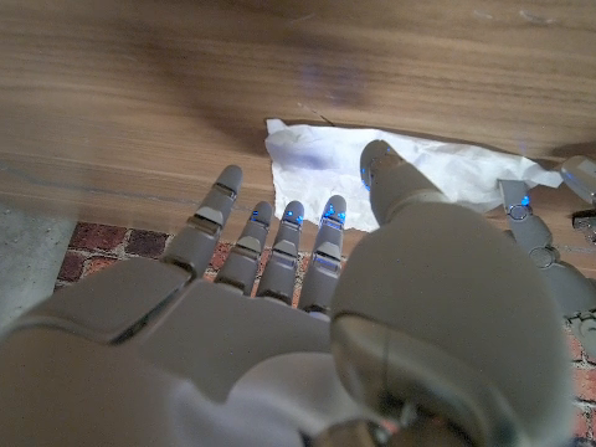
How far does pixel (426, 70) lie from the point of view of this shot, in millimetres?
approx. 128mm
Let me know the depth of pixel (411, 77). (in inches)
approx. 5.2in
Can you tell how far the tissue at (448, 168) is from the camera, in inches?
approx. 7.5in
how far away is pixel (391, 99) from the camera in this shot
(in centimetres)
approx. 14.7cm
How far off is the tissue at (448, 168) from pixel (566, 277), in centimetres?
approx. 10.4cm
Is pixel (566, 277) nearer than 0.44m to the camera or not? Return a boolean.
true
